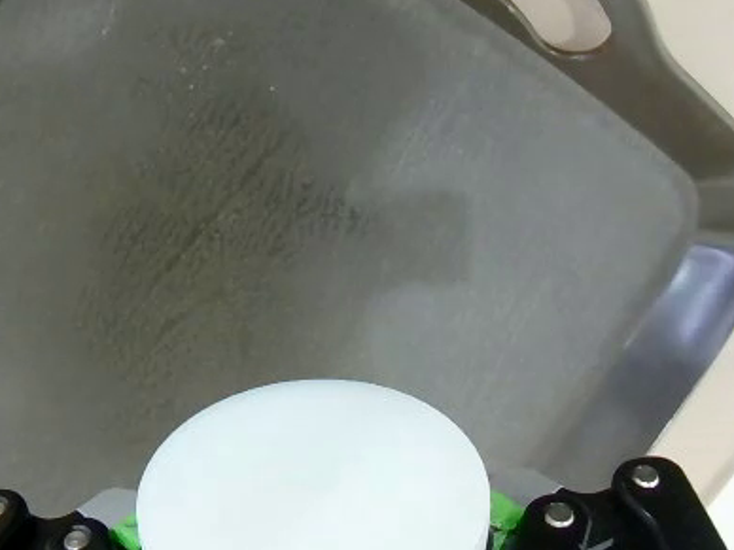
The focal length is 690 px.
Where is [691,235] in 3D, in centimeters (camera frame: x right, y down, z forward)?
(12.1, -1.4, 23.6)

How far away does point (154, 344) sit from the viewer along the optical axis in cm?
20.7

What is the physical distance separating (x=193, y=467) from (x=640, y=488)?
0.244 ft

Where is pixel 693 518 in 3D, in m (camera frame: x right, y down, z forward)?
(0.053, 0.039, 0.097)

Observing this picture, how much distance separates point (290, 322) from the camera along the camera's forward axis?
0.214 metres

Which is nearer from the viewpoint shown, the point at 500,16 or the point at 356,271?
the point at 500,16

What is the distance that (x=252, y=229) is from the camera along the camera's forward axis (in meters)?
0.200

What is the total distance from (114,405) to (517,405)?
142 mm

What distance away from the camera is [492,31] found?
0.195 metres

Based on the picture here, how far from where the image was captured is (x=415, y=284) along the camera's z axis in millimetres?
219

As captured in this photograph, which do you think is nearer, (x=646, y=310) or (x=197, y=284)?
(x=197, y=284)

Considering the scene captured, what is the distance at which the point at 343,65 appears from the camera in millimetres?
189

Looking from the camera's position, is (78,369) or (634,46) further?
(78,369)

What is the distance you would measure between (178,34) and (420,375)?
0.134m

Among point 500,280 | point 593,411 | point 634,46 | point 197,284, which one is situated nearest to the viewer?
point 634,46

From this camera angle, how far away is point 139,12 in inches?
6.72

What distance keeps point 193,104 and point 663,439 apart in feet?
0.770

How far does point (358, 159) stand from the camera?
200 mm

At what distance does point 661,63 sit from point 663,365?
0.372 feet

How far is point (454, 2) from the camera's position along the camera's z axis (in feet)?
0.621

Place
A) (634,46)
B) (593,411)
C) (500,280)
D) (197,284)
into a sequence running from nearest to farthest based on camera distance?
(634,46) → (197,284) → (500,280) → (593,411)

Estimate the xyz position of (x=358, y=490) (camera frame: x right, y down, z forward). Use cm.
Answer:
(-0.1, 3.4, 10.6)

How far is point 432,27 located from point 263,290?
0.307 ft
